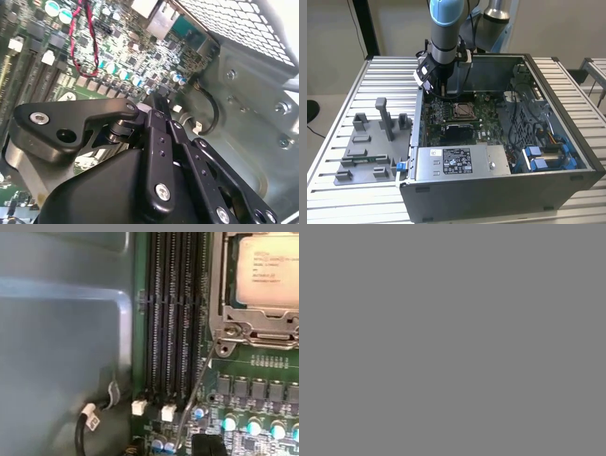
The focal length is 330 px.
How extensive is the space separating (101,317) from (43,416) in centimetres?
6.7

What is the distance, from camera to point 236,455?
20.0 cm

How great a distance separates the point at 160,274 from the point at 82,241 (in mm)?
55

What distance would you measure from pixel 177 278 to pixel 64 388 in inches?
3.65

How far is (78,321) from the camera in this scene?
17.9 centimetres

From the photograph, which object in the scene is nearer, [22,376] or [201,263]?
[22,376]

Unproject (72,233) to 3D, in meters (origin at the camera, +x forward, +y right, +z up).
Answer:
(0.163, -0.037, 0.054)

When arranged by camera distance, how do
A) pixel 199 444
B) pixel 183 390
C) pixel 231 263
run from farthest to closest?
1. pixel 183 390
2. pixel 231 263
3. pixel 199 444

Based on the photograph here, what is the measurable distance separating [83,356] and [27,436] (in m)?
0.05

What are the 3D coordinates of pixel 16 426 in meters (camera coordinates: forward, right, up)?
(0.146, -0.057, -0.035)

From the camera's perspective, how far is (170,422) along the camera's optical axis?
21.7 cm

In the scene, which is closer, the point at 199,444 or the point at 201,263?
the point at 199,444

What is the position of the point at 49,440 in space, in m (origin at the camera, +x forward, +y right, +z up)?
(0.165, -0.049, -0.048)

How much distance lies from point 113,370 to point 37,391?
0.220 feet

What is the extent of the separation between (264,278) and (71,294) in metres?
0.10

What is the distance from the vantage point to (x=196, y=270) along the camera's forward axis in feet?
0.65

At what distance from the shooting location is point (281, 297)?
17.3 centimetres

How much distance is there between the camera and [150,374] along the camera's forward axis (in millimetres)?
215

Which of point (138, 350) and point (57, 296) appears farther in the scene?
point (138, 350)

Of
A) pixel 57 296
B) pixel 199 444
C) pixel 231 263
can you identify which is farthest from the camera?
pixel 231 263

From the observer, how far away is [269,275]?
0.571 feet

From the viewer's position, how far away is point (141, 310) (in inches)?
8.52

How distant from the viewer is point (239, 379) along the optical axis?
0.19 metres
